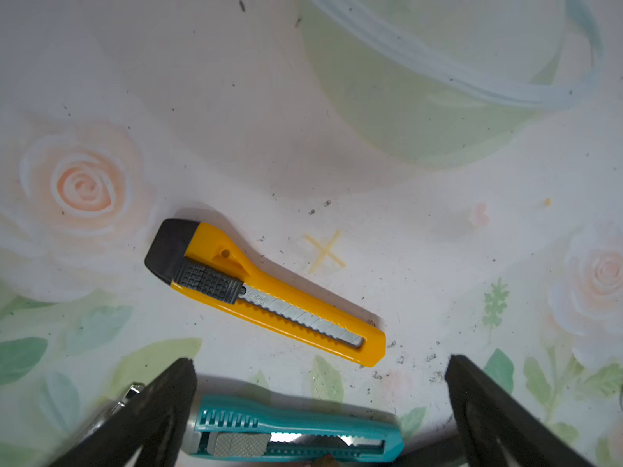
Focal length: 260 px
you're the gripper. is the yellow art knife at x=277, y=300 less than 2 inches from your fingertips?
No.
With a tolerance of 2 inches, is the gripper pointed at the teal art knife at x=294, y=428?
No.
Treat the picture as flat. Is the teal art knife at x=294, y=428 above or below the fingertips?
The teal art knife at x=294, y=428 appears below the fingertips in the picture.
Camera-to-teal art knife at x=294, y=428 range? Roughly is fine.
Depth: 6 inches.
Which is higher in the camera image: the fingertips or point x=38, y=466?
The fingertips are higher in the camera image.
